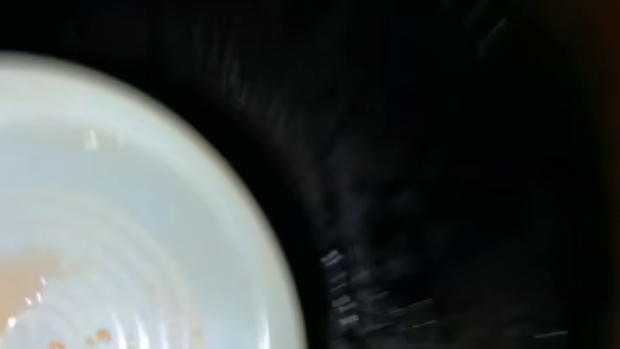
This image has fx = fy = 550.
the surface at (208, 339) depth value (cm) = 18
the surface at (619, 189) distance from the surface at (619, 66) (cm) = 4
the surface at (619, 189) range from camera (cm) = 18
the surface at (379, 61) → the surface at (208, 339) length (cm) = 10
